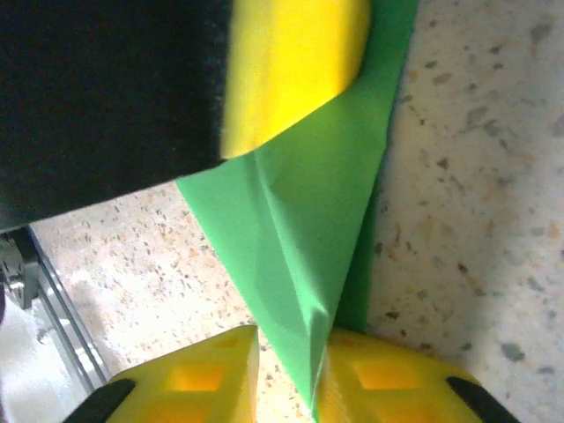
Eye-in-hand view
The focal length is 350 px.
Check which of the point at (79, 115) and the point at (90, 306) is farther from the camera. The point at (90, 306)
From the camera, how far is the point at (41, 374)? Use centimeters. 32.5 cm
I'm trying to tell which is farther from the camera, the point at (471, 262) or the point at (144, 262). The point at (144, 262)
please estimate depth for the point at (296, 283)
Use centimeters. 7.9 cm
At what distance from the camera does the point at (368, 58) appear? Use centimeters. 6.8 cm
